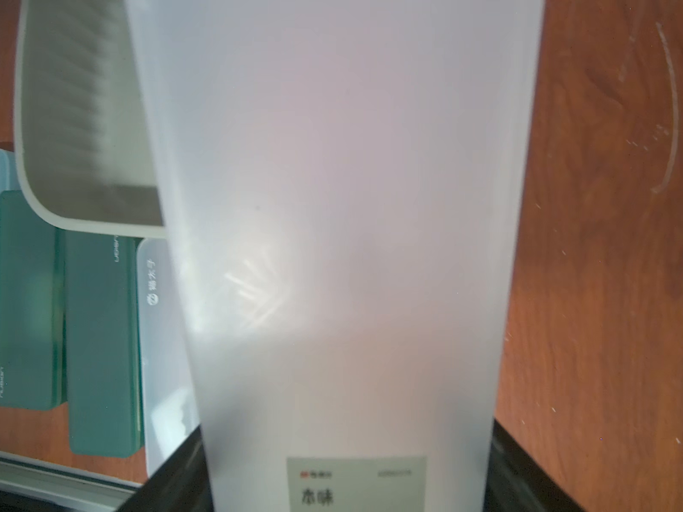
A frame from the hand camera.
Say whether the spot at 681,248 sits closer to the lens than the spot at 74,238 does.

yes

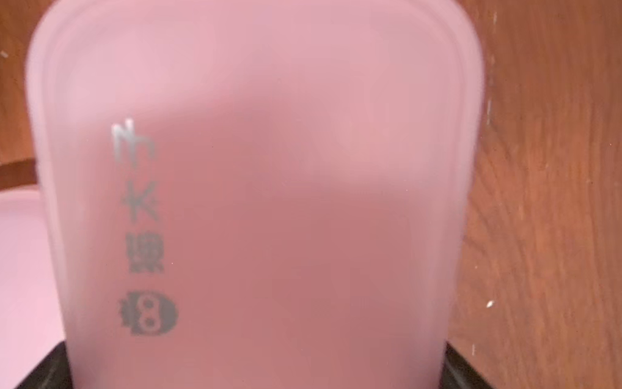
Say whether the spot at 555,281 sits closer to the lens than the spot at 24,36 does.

no

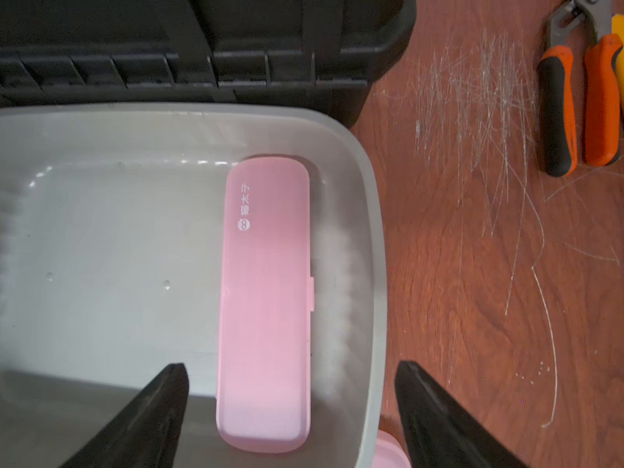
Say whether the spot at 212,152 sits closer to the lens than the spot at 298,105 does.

no

